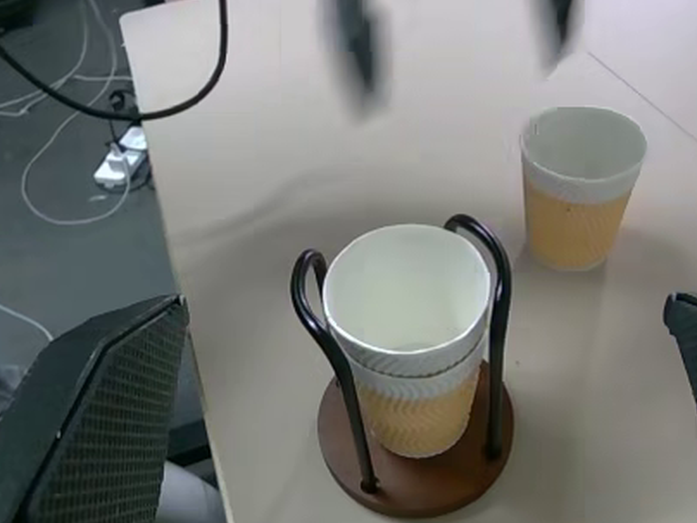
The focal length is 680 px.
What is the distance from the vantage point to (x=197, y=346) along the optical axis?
0.411 meters

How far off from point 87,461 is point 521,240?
0.396 meters

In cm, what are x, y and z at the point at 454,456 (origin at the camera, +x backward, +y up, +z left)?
(-33.6, -9.6, -5.2)

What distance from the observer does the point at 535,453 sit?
0.340m

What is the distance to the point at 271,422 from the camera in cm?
37.0

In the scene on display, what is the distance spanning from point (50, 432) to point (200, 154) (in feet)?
1.638

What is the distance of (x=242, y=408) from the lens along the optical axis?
378 mm

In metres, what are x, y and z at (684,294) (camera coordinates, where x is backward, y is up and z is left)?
(-0.102, -0.005, -0.051)

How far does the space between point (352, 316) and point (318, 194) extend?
20.0 centimetres

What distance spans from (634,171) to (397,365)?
0.184 meters

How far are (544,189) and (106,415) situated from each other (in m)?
0.342

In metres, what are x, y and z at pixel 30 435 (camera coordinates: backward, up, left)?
(-0.065, -0.017, 0.030)

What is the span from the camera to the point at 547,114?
0.398m

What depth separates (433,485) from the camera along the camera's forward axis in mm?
328

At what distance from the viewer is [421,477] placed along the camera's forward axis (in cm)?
33.1

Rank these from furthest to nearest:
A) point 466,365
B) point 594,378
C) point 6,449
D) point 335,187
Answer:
point 335,187 → point 594,378 → point 466,365 → point 6,449

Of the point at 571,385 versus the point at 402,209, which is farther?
the point at 402,209

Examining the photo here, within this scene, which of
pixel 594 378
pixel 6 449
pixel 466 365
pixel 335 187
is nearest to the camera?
pixel 6 449

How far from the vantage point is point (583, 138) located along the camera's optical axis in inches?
15.95

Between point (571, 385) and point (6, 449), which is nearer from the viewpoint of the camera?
point (6, 449)

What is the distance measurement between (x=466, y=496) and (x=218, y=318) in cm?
18.6

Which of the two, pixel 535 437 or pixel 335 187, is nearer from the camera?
pixel 535 437

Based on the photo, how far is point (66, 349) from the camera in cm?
7.8
